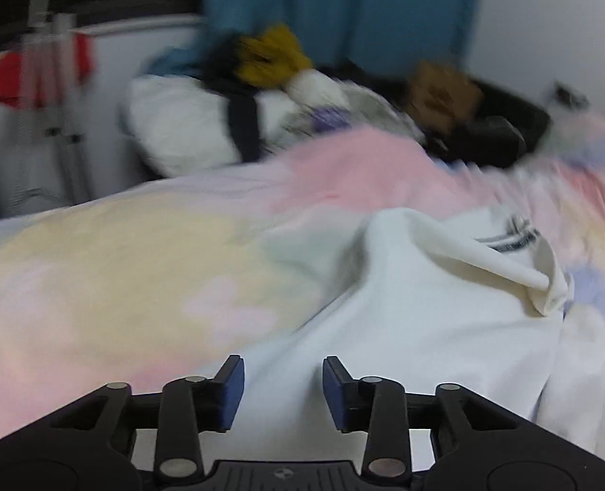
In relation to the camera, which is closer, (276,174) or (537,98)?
(276,174)

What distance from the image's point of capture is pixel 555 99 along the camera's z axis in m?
1.301

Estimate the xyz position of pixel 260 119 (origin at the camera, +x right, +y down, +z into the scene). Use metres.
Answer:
(-0.116, -0.364, 0.979)

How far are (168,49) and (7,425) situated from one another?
1.319 meters

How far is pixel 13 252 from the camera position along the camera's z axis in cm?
30.2

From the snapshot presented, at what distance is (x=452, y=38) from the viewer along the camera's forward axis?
1722mm

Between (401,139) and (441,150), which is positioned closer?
(401,139)

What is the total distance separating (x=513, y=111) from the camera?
1.470 metres

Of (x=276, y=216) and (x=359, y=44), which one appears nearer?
(x=276, y=216)

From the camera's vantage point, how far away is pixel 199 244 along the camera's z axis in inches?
14.66

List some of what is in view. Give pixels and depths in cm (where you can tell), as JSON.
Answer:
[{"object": "white garment", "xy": [434, 300]}, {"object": "white pillow", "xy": [180, 128], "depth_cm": 90.5}]

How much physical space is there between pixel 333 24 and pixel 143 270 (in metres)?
1.568

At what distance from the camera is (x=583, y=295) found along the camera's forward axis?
433 millimetres

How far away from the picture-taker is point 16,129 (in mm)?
1035

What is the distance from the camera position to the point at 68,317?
264mm

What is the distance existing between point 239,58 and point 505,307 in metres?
1.152

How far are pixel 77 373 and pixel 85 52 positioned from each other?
1307 mm

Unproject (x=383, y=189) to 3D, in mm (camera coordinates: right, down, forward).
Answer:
(109, -76, 473)
